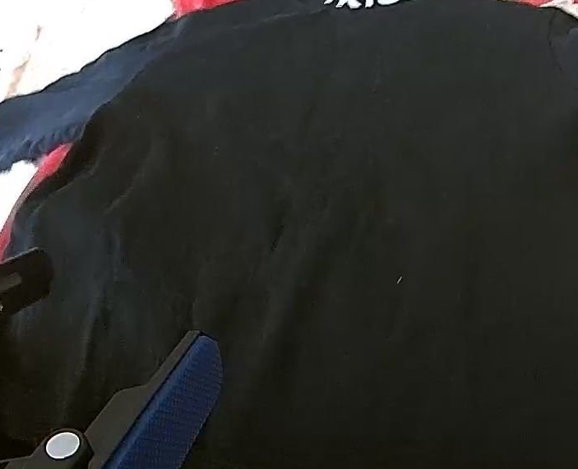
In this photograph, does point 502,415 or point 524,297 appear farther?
point 524,297

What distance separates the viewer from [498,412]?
0.207 metres

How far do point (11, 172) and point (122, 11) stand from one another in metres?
0.283

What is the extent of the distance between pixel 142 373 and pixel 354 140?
7.83 inches

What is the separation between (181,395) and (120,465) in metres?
0.026

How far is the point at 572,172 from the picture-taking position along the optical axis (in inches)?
10.22

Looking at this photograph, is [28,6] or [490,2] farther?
[28,6]

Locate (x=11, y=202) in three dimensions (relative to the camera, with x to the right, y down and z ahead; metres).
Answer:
(-0.268, -0.024, 0.427)

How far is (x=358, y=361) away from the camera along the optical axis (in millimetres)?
244

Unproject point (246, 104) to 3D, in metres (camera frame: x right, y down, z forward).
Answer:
(-0.035, -0.098, 0.382)

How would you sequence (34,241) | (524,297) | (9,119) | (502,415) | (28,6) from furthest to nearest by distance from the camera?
(28,6)
(9,119)
(34,241)
(524,297)
(502,415)

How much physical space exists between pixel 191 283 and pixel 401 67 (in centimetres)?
22.0

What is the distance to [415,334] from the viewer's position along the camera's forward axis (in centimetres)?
24.2

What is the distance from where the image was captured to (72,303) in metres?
0.310

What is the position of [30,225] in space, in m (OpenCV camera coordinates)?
(-0.197, -0.003, 0.343)

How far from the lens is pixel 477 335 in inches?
9.06

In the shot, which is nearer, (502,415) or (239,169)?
(502,415)

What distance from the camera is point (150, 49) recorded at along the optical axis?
1.559ft

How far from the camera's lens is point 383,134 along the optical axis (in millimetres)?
326

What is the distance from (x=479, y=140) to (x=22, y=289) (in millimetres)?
268

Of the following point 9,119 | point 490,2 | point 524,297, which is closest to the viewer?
point 524,297

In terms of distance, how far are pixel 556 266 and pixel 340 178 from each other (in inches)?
5.57

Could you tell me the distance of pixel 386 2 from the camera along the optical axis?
42.3 cm
